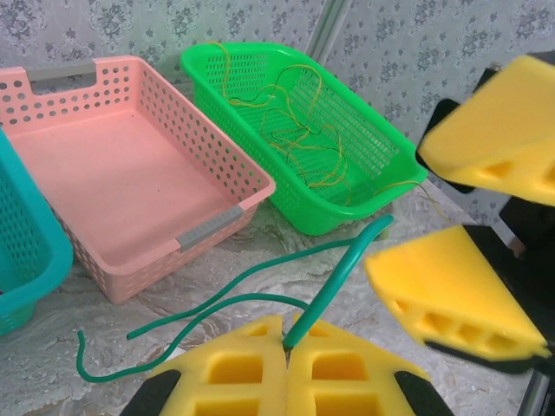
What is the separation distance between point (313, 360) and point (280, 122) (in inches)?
23.39

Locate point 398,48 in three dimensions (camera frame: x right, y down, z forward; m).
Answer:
(0.247, -0.338, 0.715)

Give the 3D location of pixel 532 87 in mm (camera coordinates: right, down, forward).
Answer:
(61, -30, 82)

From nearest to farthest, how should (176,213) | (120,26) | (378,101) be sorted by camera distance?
(176,213), (120,26), (378,101)

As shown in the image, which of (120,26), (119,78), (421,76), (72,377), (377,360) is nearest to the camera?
(377,360)

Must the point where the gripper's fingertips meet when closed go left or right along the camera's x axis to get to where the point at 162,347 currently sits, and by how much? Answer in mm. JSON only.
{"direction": "left", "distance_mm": 115}

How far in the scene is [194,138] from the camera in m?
0.46

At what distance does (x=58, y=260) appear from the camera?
0.24 metres

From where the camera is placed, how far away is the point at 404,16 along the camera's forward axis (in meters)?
0.69

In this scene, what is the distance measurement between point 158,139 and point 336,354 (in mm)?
489

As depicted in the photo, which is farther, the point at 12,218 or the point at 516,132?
the point at 12,218

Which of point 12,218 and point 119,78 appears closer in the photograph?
point 12,218

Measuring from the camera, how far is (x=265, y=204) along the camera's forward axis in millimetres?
492

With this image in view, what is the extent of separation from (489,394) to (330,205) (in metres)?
0.30

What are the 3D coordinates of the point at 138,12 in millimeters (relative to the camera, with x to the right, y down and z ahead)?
(-216, -296, 508)

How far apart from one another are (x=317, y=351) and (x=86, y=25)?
0.57 m

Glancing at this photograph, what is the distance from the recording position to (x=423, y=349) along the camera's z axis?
1.379ft

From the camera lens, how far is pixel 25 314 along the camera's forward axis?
0.908 feet

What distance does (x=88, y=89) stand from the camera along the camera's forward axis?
0.45m

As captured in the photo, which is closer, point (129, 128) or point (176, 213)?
point (176, 213)

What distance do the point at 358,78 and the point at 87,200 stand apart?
65.1 centimetres

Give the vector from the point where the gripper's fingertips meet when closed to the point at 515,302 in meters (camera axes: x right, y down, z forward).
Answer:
(0.085, 0.000, 0.032)

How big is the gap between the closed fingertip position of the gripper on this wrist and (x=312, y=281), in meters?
0.35

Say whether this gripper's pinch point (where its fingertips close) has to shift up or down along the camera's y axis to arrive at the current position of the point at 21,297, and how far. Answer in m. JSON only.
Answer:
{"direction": "down", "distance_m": 0.022}

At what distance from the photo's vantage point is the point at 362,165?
1.969 ft

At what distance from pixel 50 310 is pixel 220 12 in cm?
54.0

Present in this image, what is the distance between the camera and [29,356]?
0.930 ft
